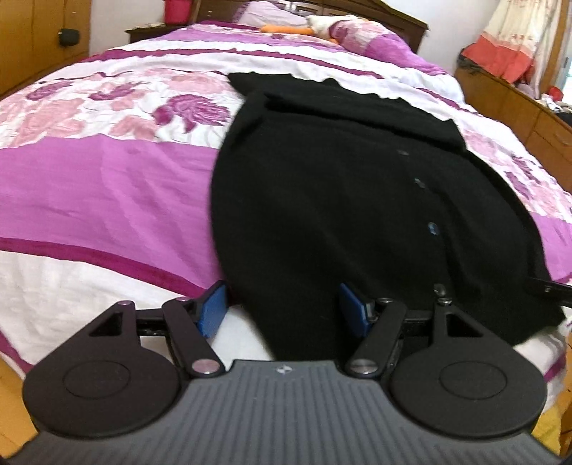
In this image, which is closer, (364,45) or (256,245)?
(256,245)

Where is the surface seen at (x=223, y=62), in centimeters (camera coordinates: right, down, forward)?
(-12.8, -33.7, 47.0)

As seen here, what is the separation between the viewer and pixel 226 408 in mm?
46

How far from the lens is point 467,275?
0.193 metres

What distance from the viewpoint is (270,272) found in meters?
0.154

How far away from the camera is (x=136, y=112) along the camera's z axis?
25.6cm

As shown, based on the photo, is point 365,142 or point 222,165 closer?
point 222,165

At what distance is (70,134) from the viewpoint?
21.2cm

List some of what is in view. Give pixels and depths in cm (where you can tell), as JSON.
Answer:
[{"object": "low cabinet", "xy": [518, 104]}, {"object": "black buttoned cardigan", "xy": [340, 186], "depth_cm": 21.7}, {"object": "bed", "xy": [107, 178], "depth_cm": 18.2}, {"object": "soft toy", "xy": [317, 25], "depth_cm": 131.3}]

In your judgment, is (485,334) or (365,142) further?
(365,142)

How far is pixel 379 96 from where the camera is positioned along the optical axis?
1.536 feet

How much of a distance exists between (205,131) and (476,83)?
2.524 metres

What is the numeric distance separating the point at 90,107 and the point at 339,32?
1.356 m

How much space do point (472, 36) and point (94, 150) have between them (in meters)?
3.014

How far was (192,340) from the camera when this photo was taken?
0.071m

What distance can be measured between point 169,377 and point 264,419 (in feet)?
0.084

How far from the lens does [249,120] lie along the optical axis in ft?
0.844

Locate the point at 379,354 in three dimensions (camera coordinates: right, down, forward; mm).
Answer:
(26, 36, 65)
